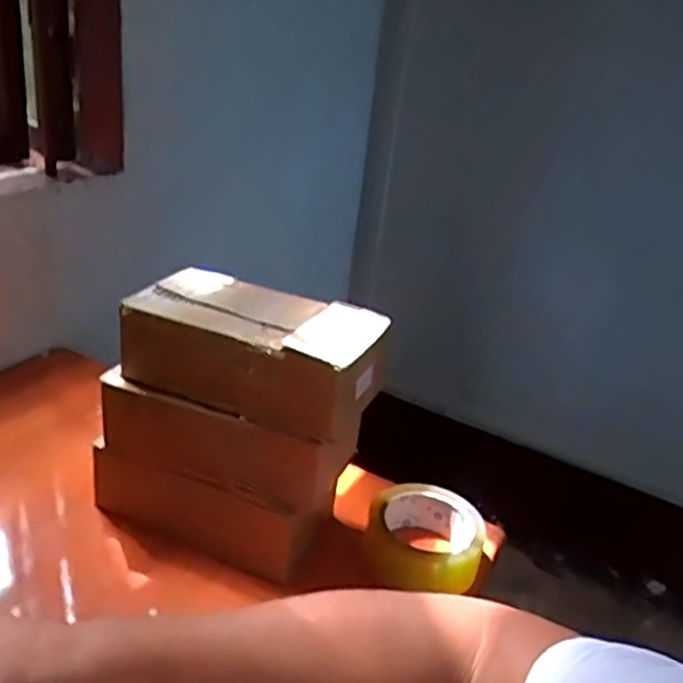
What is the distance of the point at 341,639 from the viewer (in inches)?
13.33

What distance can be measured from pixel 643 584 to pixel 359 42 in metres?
1.489

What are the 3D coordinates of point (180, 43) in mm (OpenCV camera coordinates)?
(-200, -371, 896)

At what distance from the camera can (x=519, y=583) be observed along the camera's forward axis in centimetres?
179.9

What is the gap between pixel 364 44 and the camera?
2.189 feet

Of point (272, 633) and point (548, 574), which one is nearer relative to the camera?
point (272, 633)

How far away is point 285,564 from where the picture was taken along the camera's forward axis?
2.051 ft

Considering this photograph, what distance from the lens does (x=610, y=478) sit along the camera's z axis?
164.1 cm

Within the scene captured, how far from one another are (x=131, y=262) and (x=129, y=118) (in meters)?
0.203

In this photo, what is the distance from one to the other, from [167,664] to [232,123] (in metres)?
0.748

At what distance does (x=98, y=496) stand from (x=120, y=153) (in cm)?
55.5

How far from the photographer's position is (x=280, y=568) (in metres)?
0.628

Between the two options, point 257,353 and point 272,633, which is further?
point 257,353

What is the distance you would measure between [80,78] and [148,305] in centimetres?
55.1

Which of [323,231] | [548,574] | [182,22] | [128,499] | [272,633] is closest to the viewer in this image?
[272,633]

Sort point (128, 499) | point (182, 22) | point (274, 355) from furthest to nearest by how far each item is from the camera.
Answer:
point (182, 22) → point (128, 499) → point (274, 355)

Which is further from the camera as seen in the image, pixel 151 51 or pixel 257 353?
pixel 151 51

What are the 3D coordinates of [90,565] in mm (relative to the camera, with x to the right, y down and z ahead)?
(-223, 199, 638)

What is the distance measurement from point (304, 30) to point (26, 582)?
59.0 centimetres

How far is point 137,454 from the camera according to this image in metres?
0.653

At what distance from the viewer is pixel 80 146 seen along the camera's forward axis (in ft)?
3.473

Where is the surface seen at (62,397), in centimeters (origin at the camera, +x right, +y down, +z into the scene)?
(-33.5, 6.7, 86.2)

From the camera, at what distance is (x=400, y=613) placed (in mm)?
358
